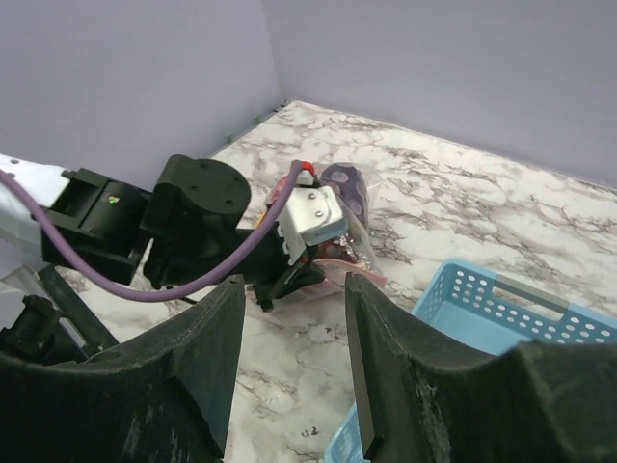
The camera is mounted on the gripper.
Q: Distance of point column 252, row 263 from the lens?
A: Along the camera's viewing axis, point column 252, row 263 is 360 millimeters out.
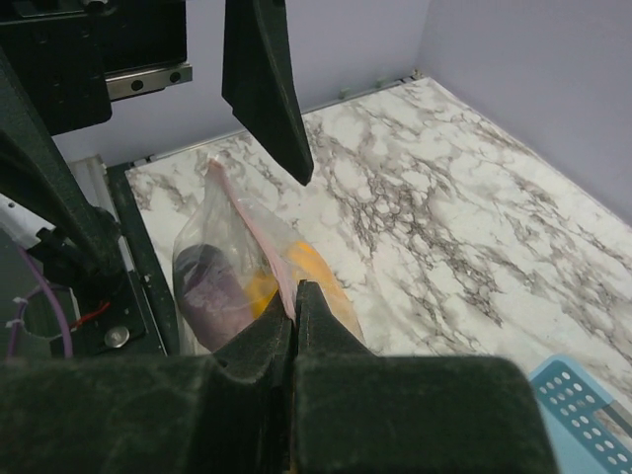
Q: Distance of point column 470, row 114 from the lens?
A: Along the camera's viewing axis, point column 470, row 114 is 828 millimeters out.
